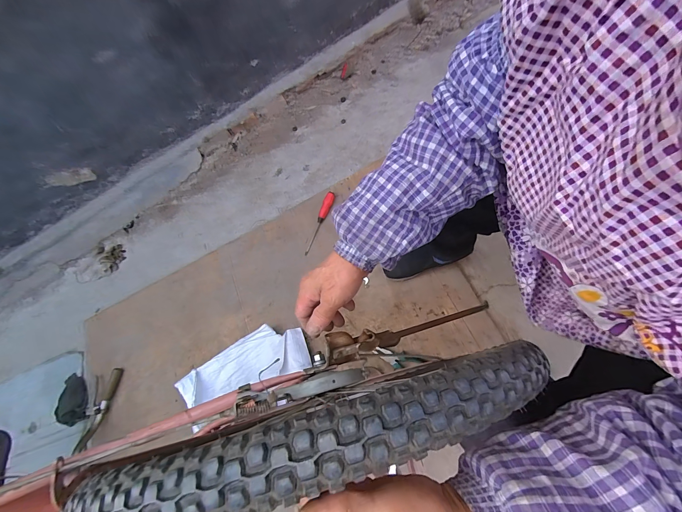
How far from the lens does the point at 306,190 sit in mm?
1058

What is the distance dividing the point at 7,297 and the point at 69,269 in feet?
1.116

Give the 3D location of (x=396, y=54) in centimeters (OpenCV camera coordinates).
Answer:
(21.7, -79.6, 116.4)

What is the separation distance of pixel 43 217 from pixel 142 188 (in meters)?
0.395

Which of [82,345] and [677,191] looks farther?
[82,345]

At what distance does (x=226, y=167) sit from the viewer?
119.5 cm

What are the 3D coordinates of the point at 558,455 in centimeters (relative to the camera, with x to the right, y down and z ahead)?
(16.5, 15.1, 22.4)

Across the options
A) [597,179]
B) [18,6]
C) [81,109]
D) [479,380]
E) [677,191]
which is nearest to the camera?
[677,191]

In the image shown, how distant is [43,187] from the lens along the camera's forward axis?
1.086 metres

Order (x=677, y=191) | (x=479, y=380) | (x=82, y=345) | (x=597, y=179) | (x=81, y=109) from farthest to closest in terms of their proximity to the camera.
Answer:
(x=82, y=345), (x=81, y=109), (x=479, y=380), (x=597, y=179), (x=677, y=191)

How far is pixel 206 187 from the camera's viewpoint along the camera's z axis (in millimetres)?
1195

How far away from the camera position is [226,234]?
43.85 inches

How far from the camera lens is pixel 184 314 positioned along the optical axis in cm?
103.1

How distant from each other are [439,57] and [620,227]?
1.179 m

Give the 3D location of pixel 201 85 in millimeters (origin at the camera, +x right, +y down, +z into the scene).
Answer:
(-492, -601, 1041)

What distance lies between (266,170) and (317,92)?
381 mm

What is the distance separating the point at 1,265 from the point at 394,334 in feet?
5.638

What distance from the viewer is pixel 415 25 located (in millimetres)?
1172

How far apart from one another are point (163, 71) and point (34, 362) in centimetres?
120.6

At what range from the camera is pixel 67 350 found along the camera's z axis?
112.7 cm

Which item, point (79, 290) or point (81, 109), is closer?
point (81, 109)

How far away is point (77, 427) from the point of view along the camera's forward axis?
1.016m

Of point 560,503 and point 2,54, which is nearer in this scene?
point 560,503
